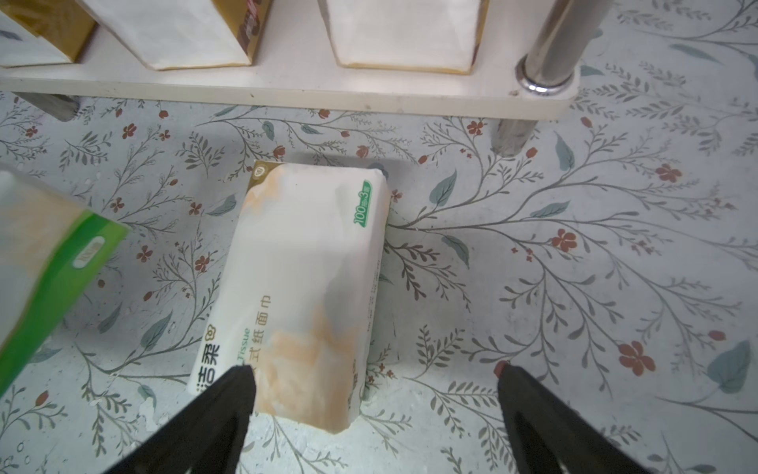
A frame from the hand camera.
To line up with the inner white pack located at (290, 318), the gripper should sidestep left.
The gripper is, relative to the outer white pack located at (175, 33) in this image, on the right.
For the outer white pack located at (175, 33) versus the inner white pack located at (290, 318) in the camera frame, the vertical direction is up.
